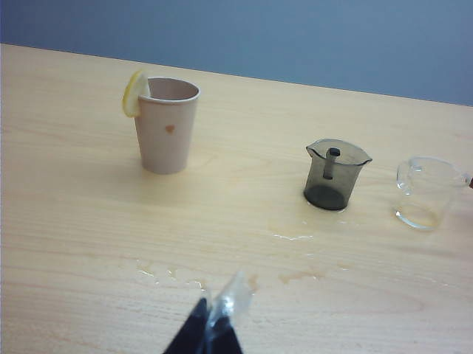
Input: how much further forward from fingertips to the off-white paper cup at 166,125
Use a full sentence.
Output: The along-axis distance from the fingertips to the off-white paper cup at 166,125 works out to 26.4 centimetres.
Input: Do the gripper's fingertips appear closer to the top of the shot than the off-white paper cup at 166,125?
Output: No.
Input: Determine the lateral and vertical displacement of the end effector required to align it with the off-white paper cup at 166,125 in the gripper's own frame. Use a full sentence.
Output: To center the off-white paper cup at 166,125 on the tool axis, the gripper moves 7.2 centimetres left and 4.1 centimetres down.
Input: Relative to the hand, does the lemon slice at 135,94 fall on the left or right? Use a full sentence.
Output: To reach the lemon slice at 135,94, the hand has to go left.
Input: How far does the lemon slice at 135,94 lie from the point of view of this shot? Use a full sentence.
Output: The scene depth at the lemon slice at 135,94 is 32.2 centimetres.
